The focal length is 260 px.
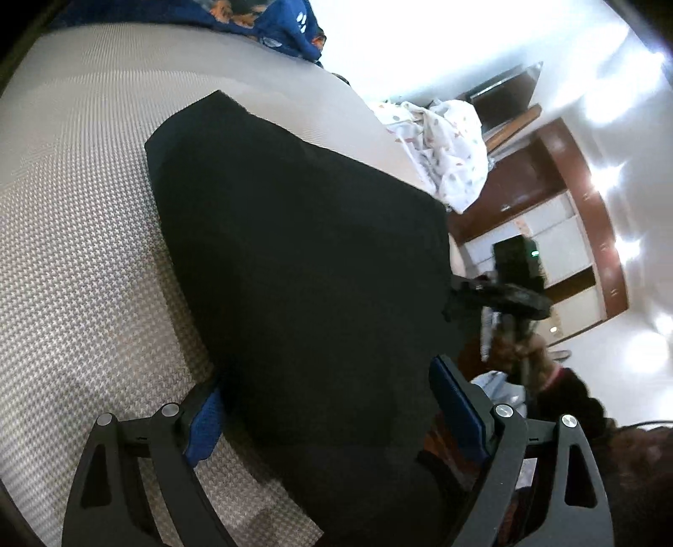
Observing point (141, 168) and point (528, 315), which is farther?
point (528, 315)

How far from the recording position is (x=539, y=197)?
8.363 ft

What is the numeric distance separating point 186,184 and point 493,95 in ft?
6.72

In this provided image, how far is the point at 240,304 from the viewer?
4.08 inches

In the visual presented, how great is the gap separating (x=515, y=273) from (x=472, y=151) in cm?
97.2

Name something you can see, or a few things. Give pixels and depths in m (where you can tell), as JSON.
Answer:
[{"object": "white printed cloth", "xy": [446, 143], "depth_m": 0.878}, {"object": "beige woven mattress", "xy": [84, 253]}]

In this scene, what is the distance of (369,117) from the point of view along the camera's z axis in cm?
53.3

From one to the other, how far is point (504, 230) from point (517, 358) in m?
3.58

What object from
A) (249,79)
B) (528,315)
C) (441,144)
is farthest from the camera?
(441,144)

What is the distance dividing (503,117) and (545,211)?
1.95m

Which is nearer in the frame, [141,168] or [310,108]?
[141,168]

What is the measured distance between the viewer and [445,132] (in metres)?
0.86

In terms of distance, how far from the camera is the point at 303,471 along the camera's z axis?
97mm

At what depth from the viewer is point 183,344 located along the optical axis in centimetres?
10.2

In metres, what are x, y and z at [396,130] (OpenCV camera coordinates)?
(0.225, -0.580, 0.841)

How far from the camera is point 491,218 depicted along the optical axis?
311.5 centimetres

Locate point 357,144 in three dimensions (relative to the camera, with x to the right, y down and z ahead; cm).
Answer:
(3.3, -22.2, 37.2)

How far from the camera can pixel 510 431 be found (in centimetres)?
5.3
